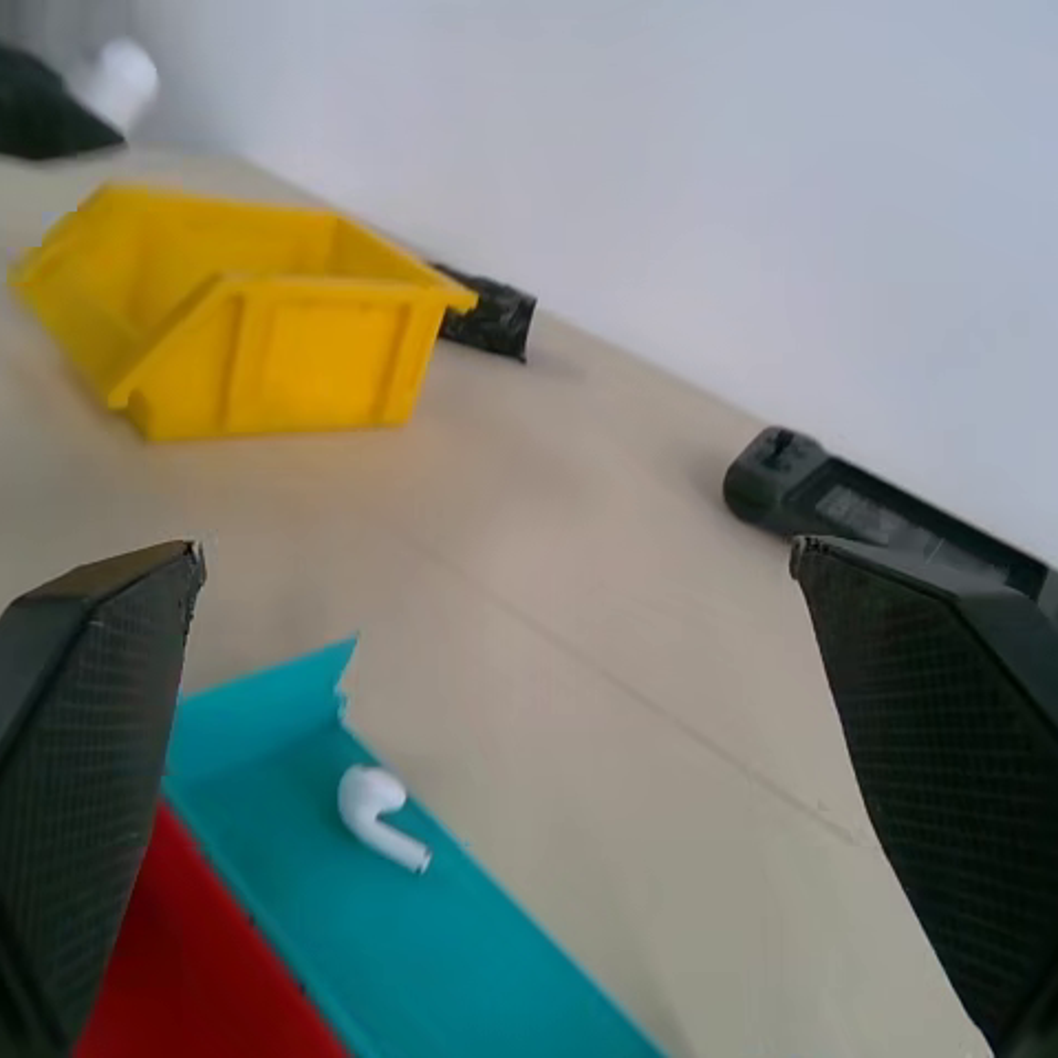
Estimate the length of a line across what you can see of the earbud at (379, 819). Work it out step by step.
Real span: about 2.9 cm
Opposite edges: (358, 766), (397, 862)
Span in the image = sqrt((397 - 358)^2 + (862 - 766)^2) = 104 px
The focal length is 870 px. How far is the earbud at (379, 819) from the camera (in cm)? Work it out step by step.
Depth = focal length * real span / span in the image = 870 * 2.9 / 104 = 24.3 cm
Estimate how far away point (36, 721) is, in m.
0.062
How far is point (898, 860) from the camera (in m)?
0.079
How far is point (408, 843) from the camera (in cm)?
24.6
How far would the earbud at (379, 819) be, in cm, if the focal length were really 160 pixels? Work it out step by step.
Depth = focal length * real span / span in the image = 160 * 2.9 / 104 = 4.5 cm
